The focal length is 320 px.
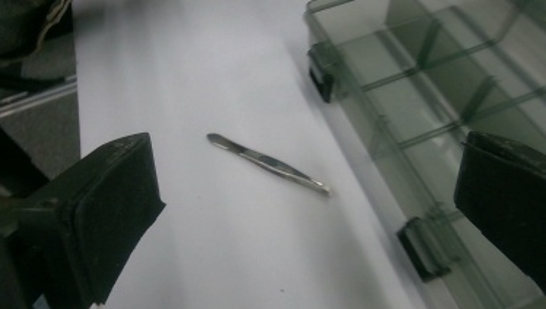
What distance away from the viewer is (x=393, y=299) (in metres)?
0.153

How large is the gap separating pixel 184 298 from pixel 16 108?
1.387 m

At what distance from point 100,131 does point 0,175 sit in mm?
328

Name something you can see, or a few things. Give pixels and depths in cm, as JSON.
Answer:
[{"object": "box", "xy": [443, 86], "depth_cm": 19.6}, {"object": "tweezers", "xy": [270, 165], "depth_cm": 19.1}]

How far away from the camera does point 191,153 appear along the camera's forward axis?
0.674 ft

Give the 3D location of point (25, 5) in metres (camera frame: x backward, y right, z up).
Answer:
(-0.224, -0.172, 0.104)

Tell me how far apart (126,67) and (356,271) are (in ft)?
0.724

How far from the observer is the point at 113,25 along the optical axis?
0.276m

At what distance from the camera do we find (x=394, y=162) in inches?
6.04

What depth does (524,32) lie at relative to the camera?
0.203 meters

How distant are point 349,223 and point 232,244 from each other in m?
0.065

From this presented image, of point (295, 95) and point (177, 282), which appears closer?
point (177, 282)

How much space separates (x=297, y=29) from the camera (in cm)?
24.9

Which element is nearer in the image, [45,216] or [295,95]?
[45,216]

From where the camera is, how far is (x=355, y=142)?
0.196 m

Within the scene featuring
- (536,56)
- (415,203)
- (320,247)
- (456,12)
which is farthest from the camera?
(456,12)

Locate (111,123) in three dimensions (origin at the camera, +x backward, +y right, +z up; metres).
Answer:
(-0.225, -0.113, 0.022)

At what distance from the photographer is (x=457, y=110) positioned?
191mm
